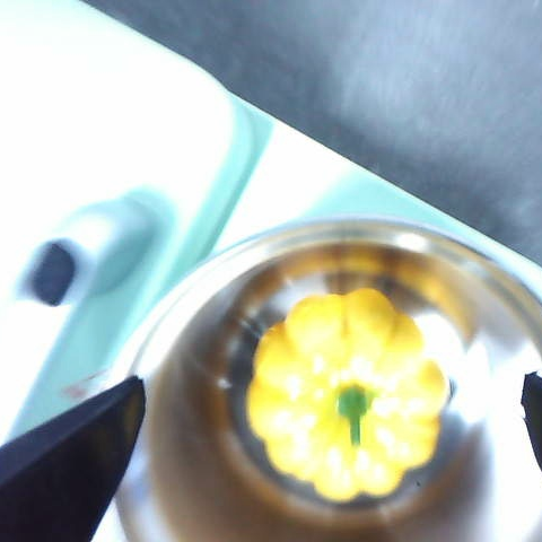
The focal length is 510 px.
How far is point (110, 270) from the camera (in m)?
0.18
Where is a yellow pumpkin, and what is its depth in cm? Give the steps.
Pixel: (348, 410)
Endpoints: (270, 460), (420, 334)
Apparent size = sqrt((420 - 270)^2 + (460 - 334)^2) = 196 px
Physical size: about 7.5 cm
Depth = focal length * physical size / apparent size = 510 * 7.5 / 196 = 19.5 cm
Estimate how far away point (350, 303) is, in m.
0.19
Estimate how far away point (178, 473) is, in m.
0.18
